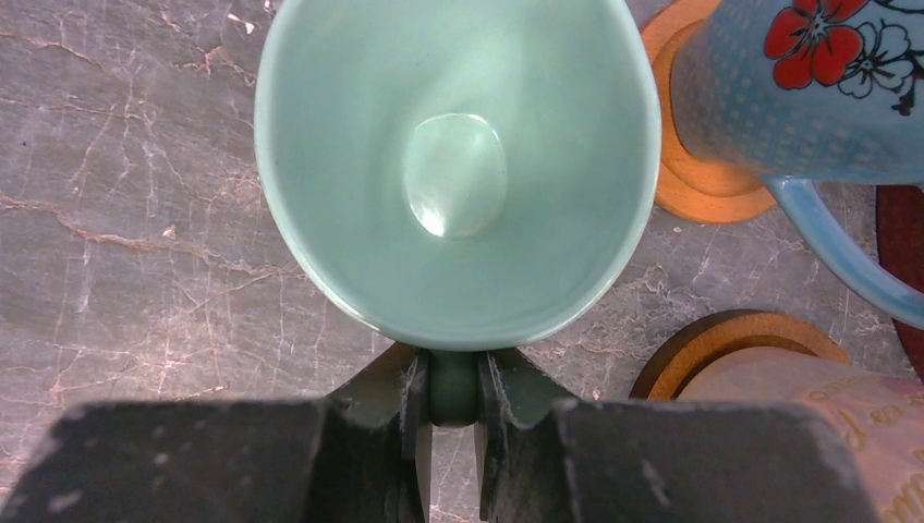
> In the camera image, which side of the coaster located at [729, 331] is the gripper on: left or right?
left
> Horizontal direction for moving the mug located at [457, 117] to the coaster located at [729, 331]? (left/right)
right
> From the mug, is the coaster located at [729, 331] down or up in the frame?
down
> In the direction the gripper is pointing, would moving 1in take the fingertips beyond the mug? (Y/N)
N
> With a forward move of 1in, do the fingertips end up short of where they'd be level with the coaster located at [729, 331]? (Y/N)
N
